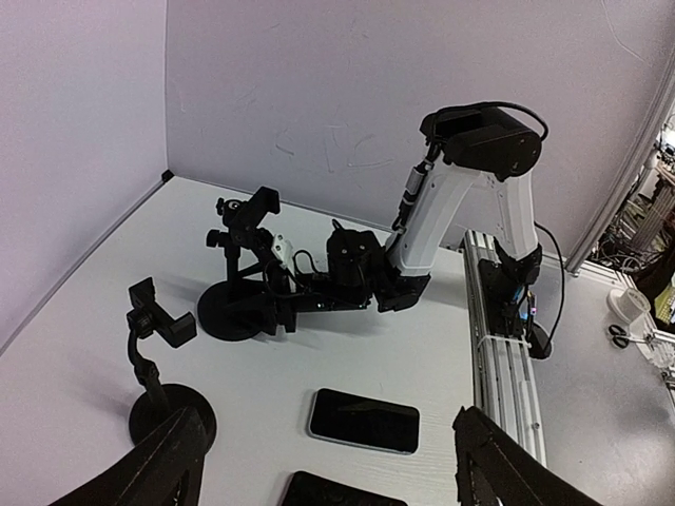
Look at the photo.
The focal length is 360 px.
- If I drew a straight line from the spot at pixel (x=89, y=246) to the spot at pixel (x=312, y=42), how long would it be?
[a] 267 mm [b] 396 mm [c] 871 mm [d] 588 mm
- [d]
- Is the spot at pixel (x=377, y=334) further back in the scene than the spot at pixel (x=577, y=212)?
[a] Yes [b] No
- [b]
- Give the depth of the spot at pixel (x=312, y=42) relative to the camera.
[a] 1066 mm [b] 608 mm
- [b]
